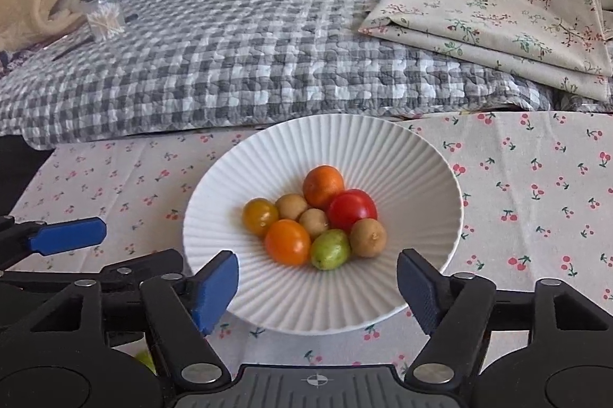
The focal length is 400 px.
Q1. One statement says the folded floral cloth located at (x=493, y=19) is right of the image centre; another says it is left. Which should be accepted, the second or the first?
A1. The first

Q2. Which direction, left or right in the image, do you nudge the yellow tomato located at (x=261, y=216) to move it farther from the brown kiwi?
A2. Left

Q3. Does a tool sliding straight from the yellow tomato located at (x=261, y=216) to the brown kiwi move toward the image's left edge?
A3. No

